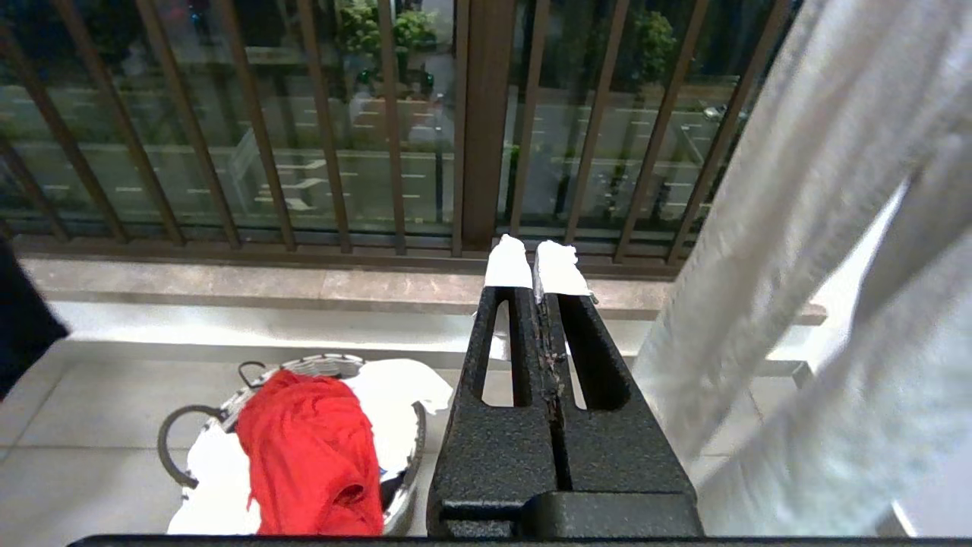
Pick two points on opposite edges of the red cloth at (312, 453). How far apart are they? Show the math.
True size ≈ 18.2 cm
Edge pixels: (250, 458), (374, 449)
Size in the image = √((374 - 250)² + (458 - 449)²) = 124 px
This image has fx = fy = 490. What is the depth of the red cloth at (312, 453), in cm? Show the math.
Depth = focal length × true size / size in the image = 490 × 18.2 / 124 = 71.9 cm
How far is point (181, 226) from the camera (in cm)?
114.4
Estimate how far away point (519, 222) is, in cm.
106.9
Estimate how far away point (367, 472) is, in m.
0.730
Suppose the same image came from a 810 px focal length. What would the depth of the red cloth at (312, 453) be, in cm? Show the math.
Depth = focal length × true size / size in the image = 810 × 18.2 / 124 = 118.9 cm
